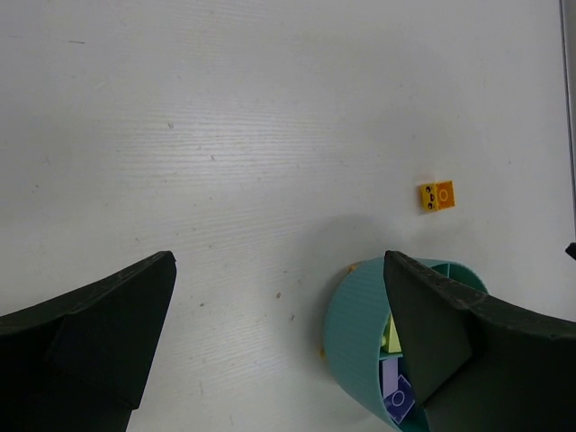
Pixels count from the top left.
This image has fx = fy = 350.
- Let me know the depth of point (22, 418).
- It's roughly 7.0 centimetres from the lens.
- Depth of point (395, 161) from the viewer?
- The depth is 39.3 centimetres.
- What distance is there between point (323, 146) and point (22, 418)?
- Best guess: 31.1 centimetres.
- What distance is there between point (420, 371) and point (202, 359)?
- roughly 22.5 centimetres
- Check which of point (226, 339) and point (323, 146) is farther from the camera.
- Point (323, 146).
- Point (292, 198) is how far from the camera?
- About 33.1 centimetres from the camera.
